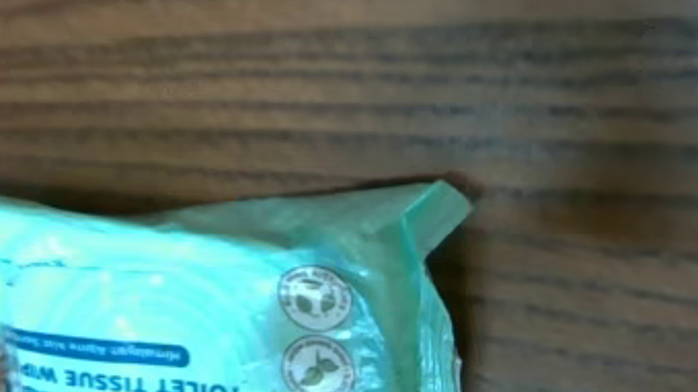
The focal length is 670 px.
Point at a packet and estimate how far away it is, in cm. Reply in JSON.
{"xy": [241, 319], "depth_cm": 13.0}
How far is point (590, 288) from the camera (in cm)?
12.8
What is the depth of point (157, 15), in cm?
15.1
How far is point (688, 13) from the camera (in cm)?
11.4
